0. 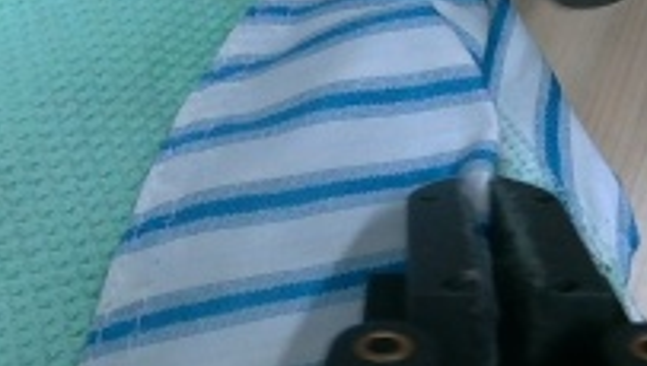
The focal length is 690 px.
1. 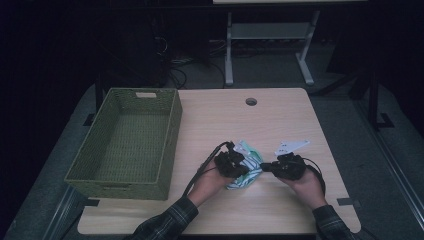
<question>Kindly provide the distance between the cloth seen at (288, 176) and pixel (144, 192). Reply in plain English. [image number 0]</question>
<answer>As the crow flies, the cloth seen at (288, 176) to pixel (144, 192) is 1.9 cm.</answer>
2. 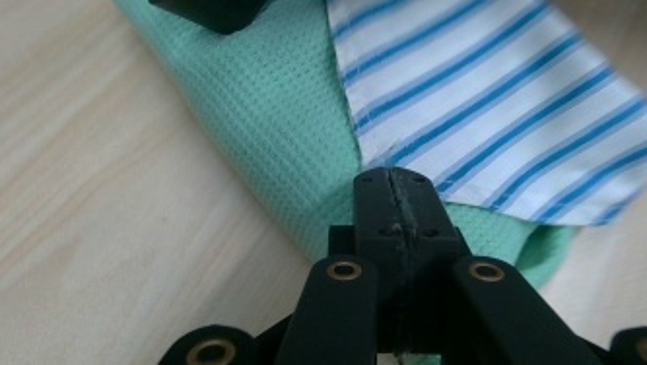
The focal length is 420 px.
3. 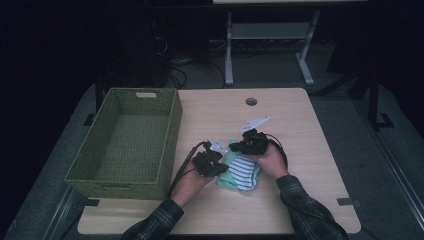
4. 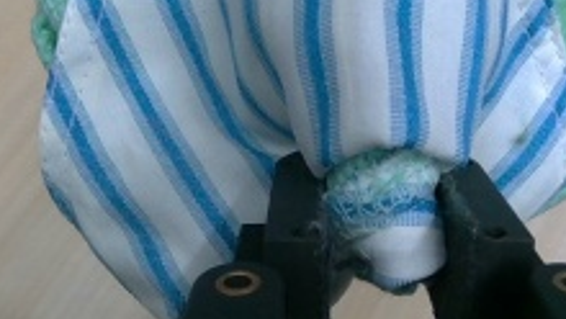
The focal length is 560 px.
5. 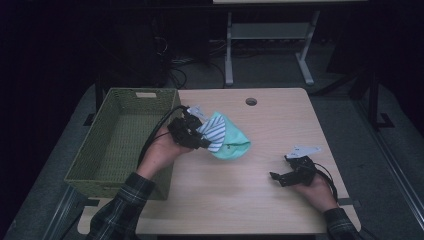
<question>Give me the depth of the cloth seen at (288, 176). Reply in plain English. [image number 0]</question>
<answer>The cloth seen at (288, 176) sits 9.4 cm from the camera.</answer>
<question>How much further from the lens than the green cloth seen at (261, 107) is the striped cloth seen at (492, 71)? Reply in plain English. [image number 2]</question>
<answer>Taking the green cloth seen at (261, 107) as the reference, the striped cloth seen at (492, 71) is farther away by 3.6 cm.</answer>
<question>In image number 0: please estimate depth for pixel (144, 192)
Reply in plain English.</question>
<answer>From where the picture was taken, pixel (144, 192) is about 9.5 cm away.</answer>
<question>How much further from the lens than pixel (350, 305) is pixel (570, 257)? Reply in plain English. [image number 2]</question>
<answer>With pixel (350, 305) set to zero depth, pixel (570, 257) sits at 7.8 cm.</answer>
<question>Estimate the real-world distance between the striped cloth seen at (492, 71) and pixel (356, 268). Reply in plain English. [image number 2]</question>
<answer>Going straight from the striped cloth seen at (492, 71) to pixel (356, 268) covers 11.0 cm.</answer>
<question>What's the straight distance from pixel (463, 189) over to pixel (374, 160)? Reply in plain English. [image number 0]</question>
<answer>The vector from pixel (463, 189) to pixel (374, 160) has a length of 1.3 cm.</answer>
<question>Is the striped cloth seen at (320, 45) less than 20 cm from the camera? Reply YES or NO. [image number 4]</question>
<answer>YES</answer>
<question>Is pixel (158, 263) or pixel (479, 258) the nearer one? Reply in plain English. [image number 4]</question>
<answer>Between pixel (158, 263) and pixel (479, 258), the one that comes first in depth is pixel (479, 258).</answer>
